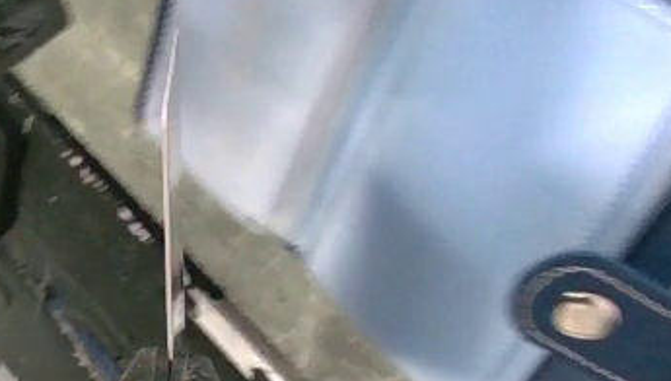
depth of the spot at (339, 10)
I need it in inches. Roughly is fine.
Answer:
8 inches
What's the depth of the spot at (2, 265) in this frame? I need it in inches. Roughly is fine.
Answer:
13 inches
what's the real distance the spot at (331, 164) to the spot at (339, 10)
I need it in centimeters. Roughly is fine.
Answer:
4 centimeters
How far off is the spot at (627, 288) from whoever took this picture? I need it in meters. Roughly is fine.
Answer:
0.15 meters
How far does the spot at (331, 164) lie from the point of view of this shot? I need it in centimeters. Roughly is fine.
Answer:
21 centimeters
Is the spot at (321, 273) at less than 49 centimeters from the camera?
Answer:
yes
